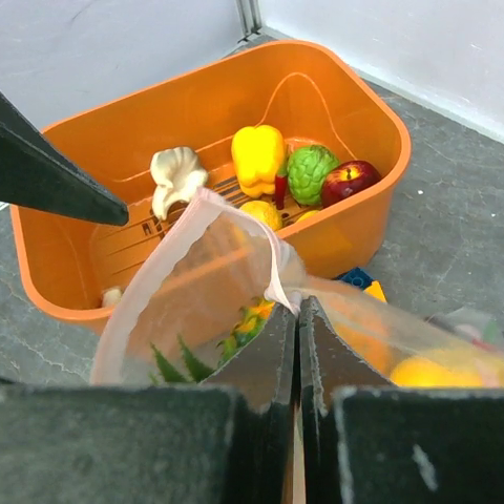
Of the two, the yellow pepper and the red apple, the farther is the yellow pepper.
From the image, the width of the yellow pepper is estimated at 6.4 centimeters.
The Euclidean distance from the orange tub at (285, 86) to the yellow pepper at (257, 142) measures 8.7 centimeters.
